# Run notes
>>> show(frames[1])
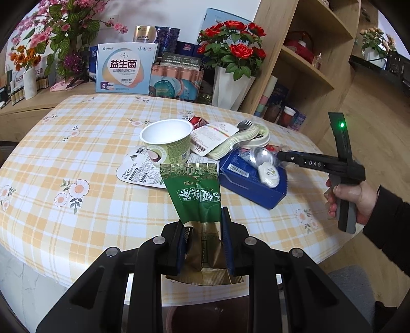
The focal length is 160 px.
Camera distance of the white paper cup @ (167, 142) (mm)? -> 219
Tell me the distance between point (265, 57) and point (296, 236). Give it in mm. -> 676
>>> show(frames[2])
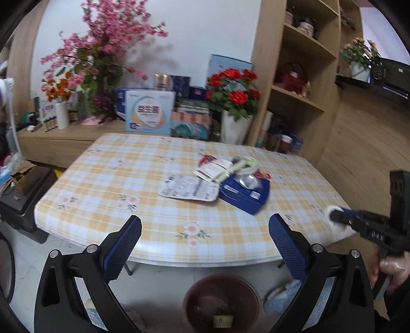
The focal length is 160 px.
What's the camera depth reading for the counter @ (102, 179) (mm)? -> 421
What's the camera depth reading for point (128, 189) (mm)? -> 413
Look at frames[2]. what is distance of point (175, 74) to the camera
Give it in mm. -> 923
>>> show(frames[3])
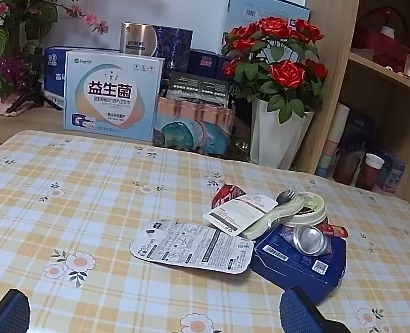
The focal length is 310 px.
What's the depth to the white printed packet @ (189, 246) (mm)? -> 434
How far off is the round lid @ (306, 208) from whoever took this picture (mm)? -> 489
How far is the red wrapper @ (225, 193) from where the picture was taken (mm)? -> 530
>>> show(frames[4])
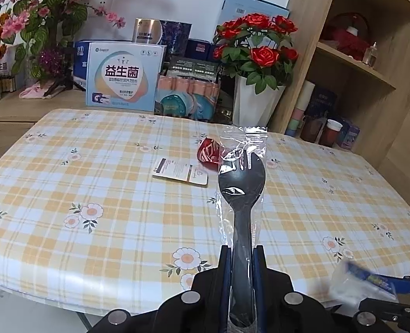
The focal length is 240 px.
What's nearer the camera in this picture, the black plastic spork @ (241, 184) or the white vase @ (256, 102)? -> black plastic spork
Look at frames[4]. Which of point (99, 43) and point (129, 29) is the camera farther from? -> point (129, 29)
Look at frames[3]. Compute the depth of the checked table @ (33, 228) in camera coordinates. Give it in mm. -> 405
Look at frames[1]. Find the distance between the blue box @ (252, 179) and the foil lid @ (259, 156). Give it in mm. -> 55
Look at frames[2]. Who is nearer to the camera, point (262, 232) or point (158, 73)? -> point (262, 232)
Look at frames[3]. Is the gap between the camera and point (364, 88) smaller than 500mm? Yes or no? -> no
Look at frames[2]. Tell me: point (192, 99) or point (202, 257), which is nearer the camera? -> point (202, 257)
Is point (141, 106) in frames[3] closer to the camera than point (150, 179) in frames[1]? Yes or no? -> no
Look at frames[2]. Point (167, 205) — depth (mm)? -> 398
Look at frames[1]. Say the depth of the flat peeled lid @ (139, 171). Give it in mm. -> 259
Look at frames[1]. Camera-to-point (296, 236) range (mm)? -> 243
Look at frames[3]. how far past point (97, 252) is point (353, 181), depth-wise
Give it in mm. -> 547
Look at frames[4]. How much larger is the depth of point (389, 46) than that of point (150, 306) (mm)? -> 453
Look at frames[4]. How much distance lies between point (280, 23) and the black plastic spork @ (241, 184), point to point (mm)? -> 720
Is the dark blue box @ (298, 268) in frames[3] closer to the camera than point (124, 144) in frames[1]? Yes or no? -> no
